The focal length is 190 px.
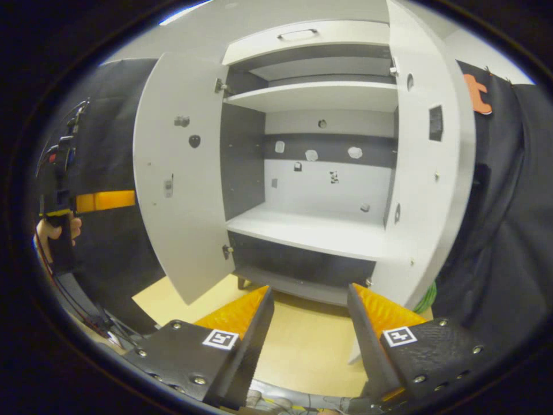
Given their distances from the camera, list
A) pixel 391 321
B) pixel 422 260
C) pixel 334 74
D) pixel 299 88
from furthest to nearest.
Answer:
1. pixel 334 74
2. pixel 299 88
3. pixel 422 260
4. pixel 391 321

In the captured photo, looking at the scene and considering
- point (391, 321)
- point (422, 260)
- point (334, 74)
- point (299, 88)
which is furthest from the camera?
point (334, 74)

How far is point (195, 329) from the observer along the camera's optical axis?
67 mm

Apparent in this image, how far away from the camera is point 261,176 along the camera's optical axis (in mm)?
648

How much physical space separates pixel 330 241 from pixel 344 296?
19.8 centimetres

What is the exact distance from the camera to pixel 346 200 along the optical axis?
0.567m

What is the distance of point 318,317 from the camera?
473 millimetres

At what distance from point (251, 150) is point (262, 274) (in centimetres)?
45.0

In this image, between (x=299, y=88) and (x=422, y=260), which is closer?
(x=422, y=260)

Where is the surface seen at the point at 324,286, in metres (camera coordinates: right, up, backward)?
(0.134, -0.264, -0.483)

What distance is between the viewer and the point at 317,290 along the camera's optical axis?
0.469 m

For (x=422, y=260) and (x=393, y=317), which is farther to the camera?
(x=422, y=260)

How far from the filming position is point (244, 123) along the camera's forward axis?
1.650ft

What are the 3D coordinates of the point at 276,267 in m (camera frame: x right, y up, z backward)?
(-0.004, -0.222, -0.573)

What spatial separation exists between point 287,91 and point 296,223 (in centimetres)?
40.1

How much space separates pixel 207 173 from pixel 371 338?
44.3cm

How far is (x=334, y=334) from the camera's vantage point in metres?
0.399

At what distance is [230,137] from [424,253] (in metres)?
0.509

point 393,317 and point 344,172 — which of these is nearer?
point 393,317

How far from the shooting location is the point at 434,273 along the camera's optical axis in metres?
0.095

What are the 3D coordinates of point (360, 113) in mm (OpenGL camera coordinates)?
(238, 329, -445)

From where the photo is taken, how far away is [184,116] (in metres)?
0.305

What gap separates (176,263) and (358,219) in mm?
530
